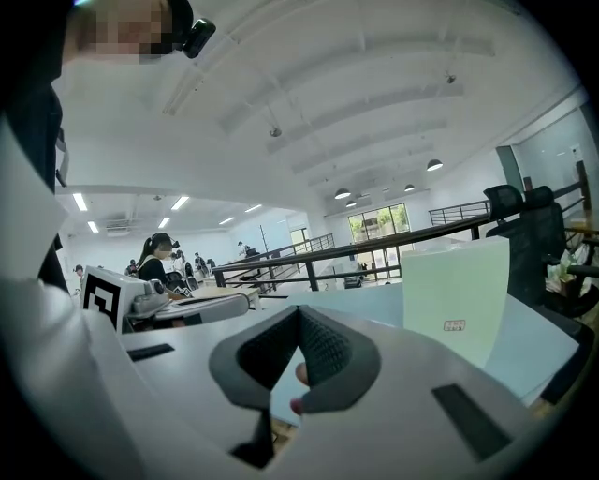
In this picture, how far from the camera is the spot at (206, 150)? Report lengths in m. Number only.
2.12
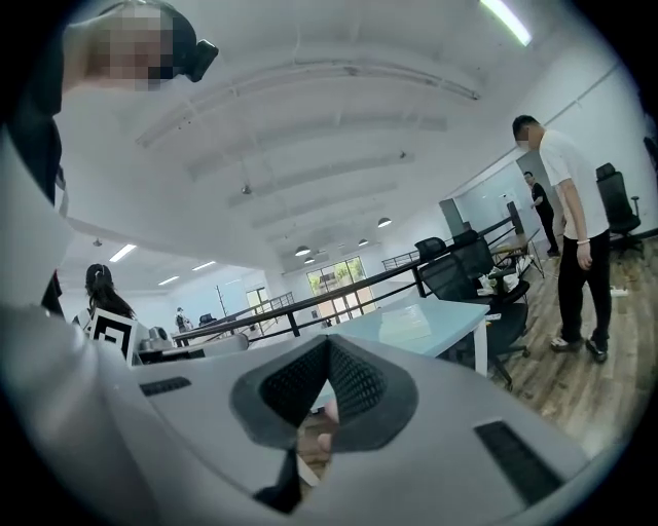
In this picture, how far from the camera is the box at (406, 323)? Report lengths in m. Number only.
0.72
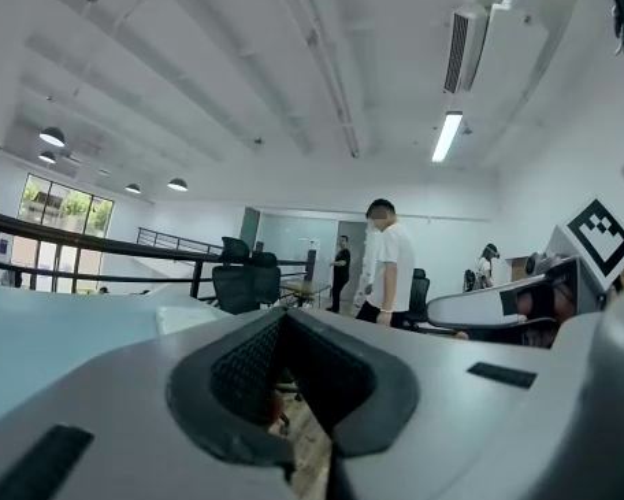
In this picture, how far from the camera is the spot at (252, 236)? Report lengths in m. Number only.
6.04
